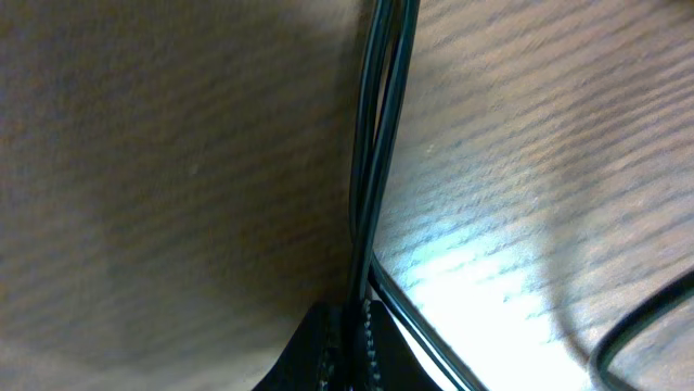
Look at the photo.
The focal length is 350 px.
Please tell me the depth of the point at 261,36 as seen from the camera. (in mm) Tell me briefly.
Looking through the camera, the point at 261,36 is about 82 millimeters away.

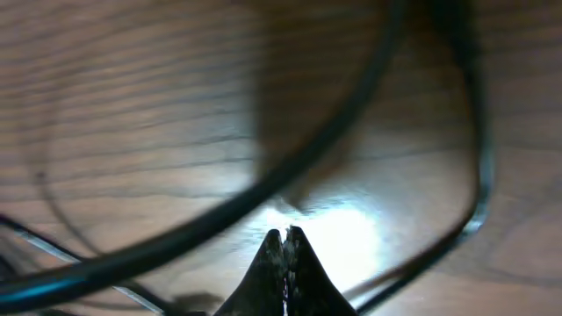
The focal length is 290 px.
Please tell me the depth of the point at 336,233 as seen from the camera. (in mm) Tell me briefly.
Looking through the camera, the point at 336,233 is about 110 millimeters away.

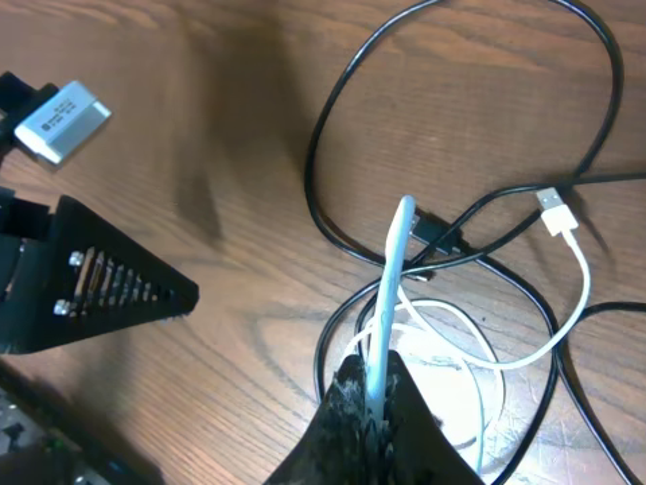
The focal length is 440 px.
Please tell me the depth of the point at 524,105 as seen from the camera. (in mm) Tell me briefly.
Looking through the camera, the point at 524,105 is about 253 millimeters away.

